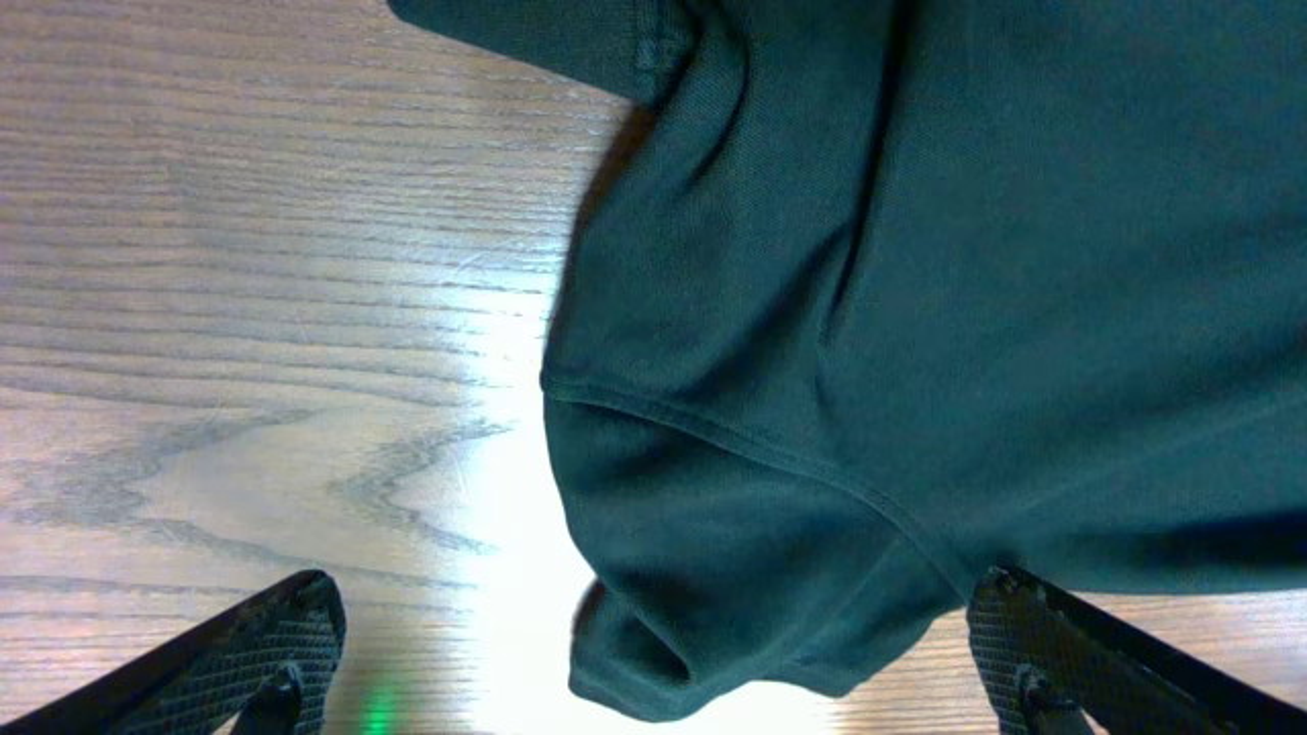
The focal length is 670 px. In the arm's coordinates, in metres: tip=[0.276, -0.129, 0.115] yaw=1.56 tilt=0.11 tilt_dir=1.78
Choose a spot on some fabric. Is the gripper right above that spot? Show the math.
Fabric: pixel (928, 354)
Spot straight below the gripper: (615, 311)
Gap right in the picture: about 0.105 m
Gap up in the picture: about -0.018 m
Picture right, in the arm's axes = (cos(yaw), sin(yaw)) = (cos(1.56), sin(1.56)) = (0.011, 1.000)
Picture up, in the arm's axes = (-sin(yaw), cos(yaw)) = (-1.000, 0.011)
Move = gap right * picture right + gap up * picture up = 0.105 * (0.011, 1.000) + (-0.018) * (-1.000, 0.011) = (0.019, 0.105) m
New position = tip + move = (0.276, -0.129) + (0.019, 0.105) = (0.295, -0.024) m
Length of the move = sqrt(0.019^2 + 0.105^2) = 0.107 m
Lined up (within 0.02 m)? 0.107 >= 0.02, so no
